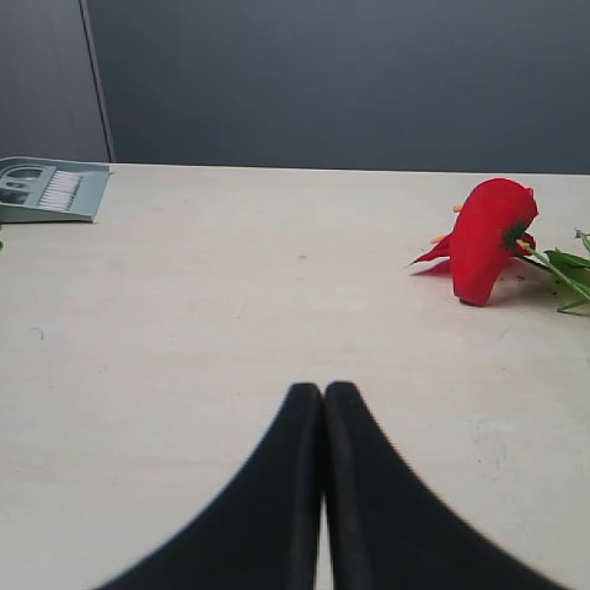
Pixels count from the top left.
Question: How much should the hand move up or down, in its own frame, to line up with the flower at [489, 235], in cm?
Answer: 5.5 down

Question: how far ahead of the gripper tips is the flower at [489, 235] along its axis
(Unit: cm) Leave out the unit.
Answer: 30.2

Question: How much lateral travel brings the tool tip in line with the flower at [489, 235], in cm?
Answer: 12.0 to the right

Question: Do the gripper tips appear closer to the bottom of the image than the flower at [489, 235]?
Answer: yes

